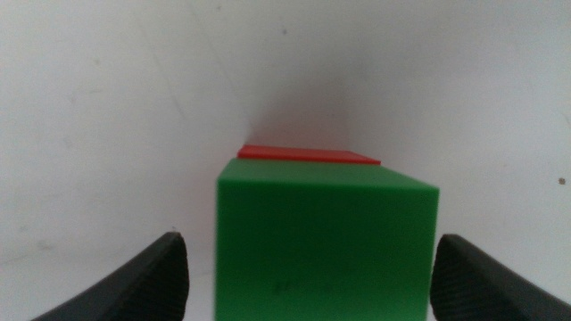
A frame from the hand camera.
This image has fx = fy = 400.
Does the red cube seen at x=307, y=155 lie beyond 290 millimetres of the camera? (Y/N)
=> N
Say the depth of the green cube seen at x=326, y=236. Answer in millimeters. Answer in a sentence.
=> I'd estimate 101 millimetres.
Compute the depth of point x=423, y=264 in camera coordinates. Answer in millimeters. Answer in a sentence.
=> Point x=423, y=264 sits about 108 millimetres away.
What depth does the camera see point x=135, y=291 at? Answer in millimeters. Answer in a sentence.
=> That's 84 millimetres.
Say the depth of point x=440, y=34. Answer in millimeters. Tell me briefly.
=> Roughly 185 millimetres from the viewpoint.
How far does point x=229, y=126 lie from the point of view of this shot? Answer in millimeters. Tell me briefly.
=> Approximately 184 millimetres.
